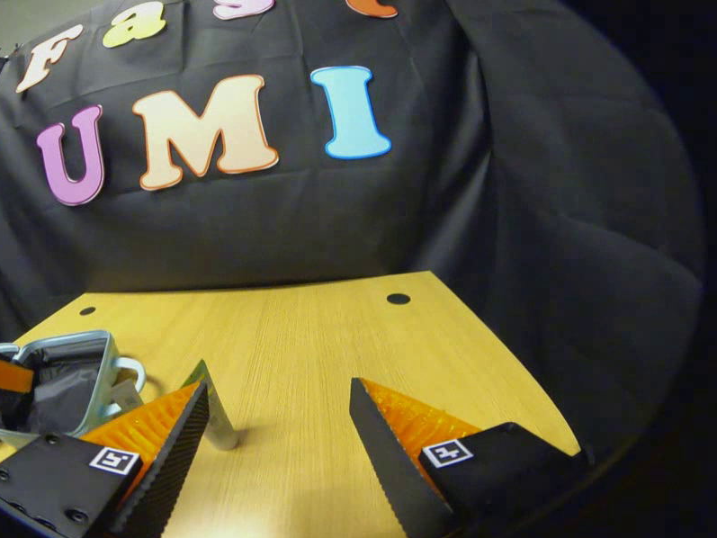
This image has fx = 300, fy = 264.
what depth is the surface at (301, 445) at
Answer in cm. Answer: 29.5 centimetres
what depth is the open suitcase @ (60, 386) at
Answer in cm. Answer: 25.3 centimetres
what depth is the surface at (462, 265) at
Answer in cm. Answer: 90.4 centimetres
